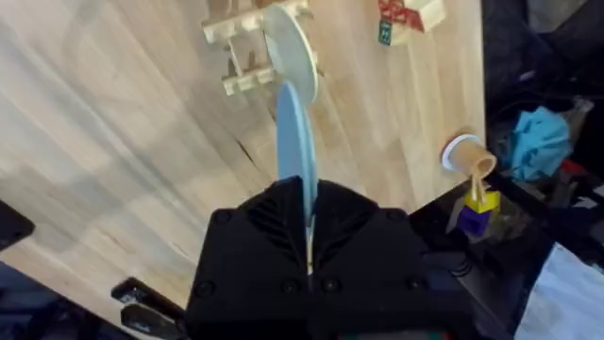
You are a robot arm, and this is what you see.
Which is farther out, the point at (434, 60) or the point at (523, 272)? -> point at (523, 272)
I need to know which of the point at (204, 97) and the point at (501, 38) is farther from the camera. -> point at (501, 38)
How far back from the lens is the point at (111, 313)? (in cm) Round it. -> 57
